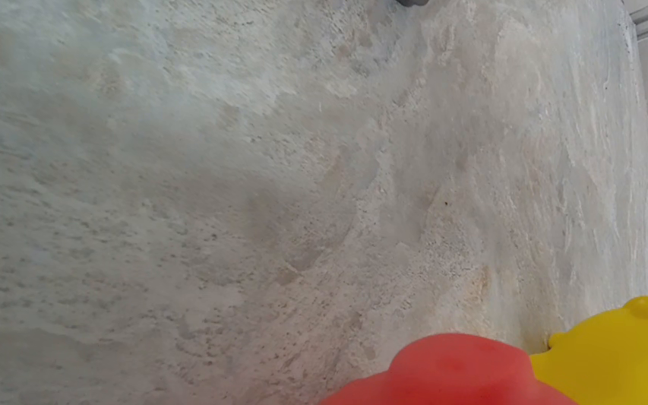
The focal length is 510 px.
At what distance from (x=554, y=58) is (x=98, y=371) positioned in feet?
1.24

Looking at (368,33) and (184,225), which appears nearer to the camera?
(184,225)

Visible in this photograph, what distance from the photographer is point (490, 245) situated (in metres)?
0.26

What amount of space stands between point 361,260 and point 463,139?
0.10 m

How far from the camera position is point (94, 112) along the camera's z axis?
140 millimetres

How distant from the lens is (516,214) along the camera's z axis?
0.29m

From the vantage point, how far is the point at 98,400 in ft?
0.41

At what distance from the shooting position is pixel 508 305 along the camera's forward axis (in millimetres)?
260

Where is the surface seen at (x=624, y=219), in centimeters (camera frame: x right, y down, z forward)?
(29.9, 1.6, 45.8)

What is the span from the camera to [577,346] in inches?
10.09

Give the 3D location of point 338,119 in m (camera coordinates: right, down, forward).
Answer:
(0.007, -0.028, 0.198)

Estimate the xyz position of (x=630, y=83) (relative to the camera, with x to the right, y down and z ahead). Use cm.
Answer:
(38.4, -14.2, 58.3)

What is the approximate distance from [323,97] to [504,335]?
0.488ft

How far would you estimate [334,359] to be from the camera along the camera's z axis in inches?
6.78

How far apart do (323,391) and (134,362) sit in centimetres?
6.0

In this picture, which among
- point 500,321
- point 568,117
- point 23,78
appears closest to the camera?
point 23,78

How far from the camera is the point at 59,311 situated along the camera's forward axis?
0.410ft

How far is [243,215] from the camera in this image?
0.16 meters

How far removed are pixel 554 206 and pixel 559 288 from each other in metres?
0.06

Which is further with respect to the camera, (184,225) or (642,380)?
(642,380)

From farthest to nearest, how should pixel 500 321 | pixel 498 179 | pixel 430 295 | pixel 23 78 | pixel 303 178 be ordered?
pixel 498 179, pixel 500 321, pixel 430 295, pixel 303 178, pixel 23 78

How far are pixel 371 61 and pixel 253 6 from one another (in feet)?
0.18

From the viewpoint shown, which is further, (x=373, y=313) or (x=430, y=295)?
(x=430, y=295)
